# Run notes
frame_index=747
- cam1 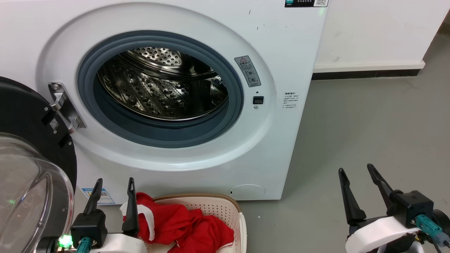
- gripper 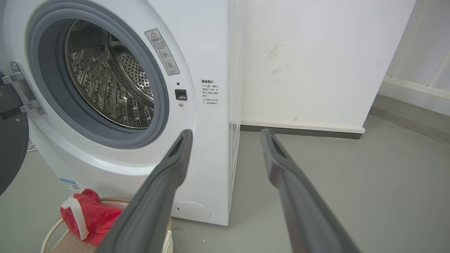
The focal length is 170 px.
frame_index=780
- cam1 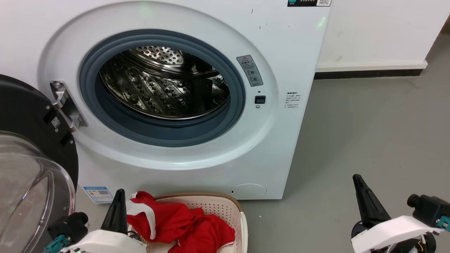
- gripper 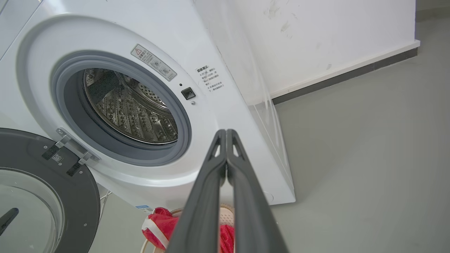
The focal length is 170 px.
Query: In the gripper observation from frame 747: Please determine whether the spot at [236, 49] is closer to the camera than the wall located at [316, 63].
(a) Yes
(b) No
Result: a
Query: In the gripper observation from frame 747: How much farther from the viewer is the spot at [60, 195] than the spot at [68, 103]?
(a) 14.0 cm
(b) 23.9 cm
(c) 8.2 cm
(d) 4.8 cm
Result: b
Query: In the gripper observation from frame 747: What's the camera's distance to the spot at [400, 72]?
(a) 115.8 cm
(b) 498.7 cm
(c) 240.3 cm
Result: a
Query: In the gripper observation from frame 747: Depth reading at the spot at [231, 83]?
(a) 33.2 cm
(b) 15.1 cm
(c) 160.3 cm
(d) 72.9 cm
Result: a
